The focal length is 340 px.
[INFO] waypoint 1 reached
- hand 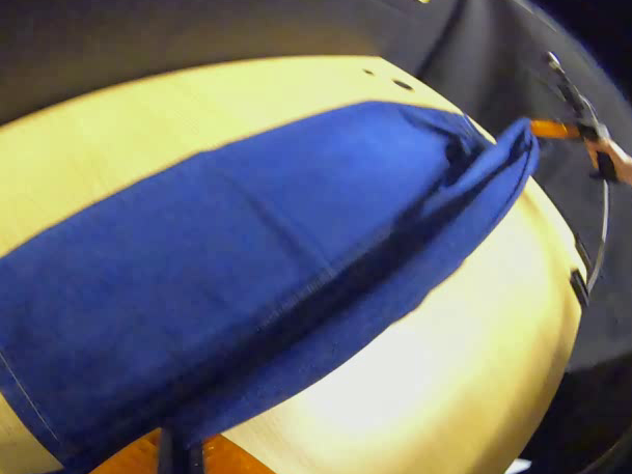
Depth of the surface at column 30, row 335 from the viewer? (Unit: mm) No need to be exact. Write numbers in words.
One hundred forty-eight millimetres
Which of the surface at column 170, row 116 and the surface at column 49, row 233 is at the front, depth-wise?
The surface at column 49, row 233
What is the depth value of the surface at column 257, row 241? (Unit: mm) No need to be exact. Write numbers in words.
Two hundred fifty-six millimetres
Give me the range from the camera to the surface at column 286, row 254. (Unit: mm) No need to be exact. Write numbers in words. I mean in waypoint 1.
Two hundred fifty-nine millimetres
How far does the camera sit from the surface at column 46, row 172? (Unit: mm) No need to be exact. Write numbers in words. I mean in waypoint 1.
Two hundred twenty millimetres
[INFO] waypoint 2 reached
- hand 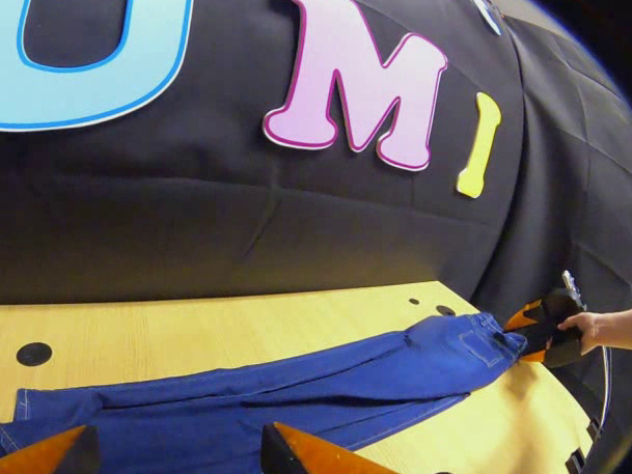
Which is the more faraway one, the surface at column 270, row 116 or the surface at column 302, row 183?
The surface at column 302, row 183
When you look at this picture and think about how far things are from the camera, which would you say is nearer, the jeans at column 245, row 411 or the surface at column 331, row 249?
The jeans at column 245, row 411
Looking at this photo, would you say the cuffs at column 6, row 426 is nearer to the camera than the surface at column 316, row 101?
Yes
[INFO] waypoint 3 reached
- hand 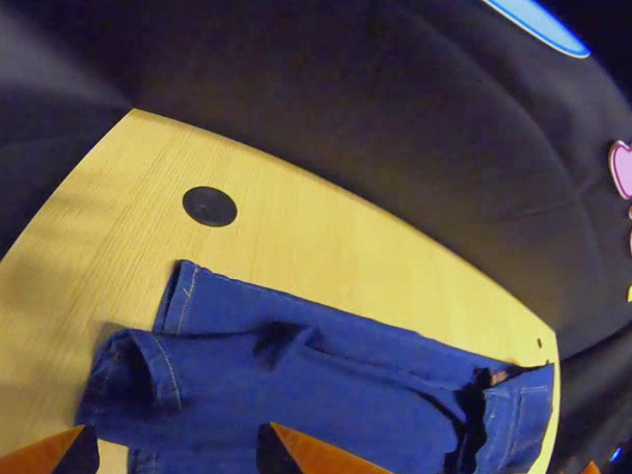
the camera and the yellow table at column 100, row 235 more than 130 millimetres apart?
Yes
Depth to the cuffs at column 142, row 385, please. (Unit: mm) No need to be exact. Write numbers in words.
One hundred ninety-two millimetres
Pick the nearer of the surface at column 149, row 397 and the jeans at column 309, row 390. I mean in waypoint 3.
The surface at column 149, row 397
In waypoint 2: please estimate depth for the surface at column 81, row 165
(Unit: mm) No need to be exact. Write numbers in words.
Three hundred millimetres
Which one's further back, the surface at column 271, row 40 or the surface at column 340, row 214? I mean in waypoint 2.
The surface at column 340, row 214
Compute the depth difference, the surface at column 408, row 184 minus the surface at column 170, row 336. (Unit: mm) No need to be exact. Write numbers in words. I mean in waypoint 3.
One hundred ninety-three millimetres
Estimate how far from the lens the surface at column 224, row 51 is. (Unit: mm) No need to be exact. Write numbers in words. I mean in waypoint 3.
Two hundred sixty-one millimetres
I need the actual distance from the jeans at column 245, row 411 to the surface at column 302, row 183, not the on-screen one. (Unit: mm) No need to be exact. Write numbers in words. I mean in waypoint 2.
Three hundred sixty-one millimetres
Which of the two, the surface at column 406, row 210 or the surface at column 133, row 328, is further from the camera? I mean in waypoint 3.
The surface at column 406, row 210
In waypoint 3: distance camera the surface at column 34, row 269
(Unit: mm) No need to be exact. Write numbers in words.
One hundred ninety-eight millimetres
